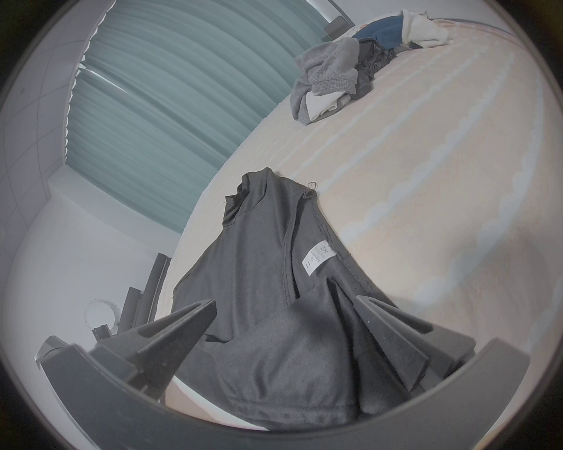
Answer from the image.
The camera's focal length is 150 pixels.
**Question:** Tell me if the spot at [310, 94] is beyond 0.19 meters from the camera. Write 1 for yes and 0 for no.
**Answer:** 1

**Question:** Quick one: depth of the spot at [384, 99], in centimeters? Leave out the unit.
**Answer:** 17.2

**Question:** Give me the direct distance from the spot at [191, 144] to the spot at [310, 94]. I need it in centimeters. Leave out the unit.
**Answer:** 156.9

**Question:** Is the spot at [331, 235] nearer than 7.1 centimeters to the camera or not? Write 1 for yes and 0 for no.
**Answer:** 0

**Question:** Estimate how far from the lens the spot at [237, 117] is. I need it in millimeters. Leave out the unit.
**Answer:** 1232

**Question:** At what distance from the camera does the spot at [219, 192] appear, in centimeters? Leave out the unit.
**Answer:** 68.4

